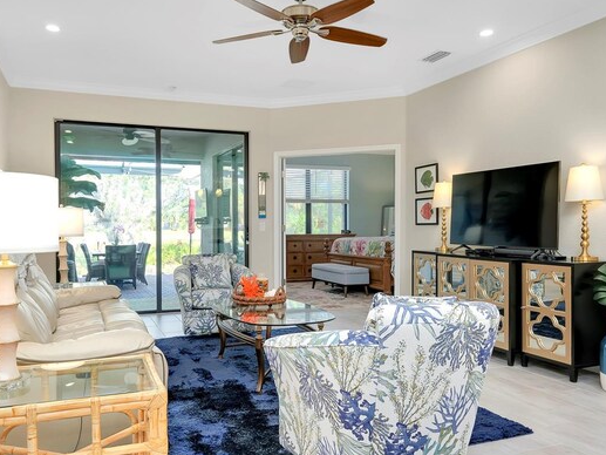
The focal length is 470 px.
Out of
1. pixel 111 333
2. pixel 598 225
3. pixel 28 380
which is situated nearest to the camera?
pixel 28 380

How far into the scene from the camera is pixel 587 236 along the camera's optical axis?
3.68 metres

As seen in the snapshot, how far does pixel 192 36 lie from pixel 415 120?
9.55ft

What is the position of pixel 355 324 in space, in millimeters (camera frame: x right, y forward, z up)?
(602, 5479, -1117)

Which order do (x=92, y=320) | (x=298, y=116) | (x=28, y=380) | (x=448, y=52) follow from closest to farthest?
(x=28, y=380) < (x=92, y=320) < (x=448, y=52) < (x=298, y=116)

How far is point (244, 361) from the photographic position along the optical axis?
12.7ft

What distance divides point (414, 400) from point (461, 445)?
1.22ft

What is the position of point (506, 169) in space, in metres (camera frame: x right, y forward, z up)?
(1.82, 4.36, 0.52)

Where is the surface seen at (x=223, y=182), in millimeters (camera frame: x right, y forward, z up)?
(-1101, 6445, 620)

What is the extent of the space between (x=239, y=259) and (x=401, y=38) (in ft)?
11.5

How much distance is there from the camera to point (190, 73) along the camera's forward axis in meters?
5.17

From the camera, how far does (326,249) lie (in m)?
9.90

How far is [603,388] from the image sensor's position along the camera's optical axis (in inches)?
135

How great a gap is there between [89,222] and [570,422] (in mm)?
5228

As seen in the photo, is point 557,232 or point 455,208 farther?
point 455,208

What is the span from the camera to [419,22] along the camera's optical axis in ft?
13.1

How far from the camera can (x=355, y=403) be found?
5.97 ft

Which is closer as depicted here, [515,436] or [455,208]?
[515,436]

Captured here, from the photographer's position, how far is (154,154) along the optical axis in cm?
602

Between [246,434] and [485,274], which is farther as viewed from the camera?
[485,274]

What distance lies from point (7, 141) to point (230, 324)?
3.30 metres

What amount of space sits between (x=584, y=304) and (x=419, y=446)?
2.31 m

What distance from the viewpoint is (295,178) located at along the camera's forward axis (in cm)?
1016
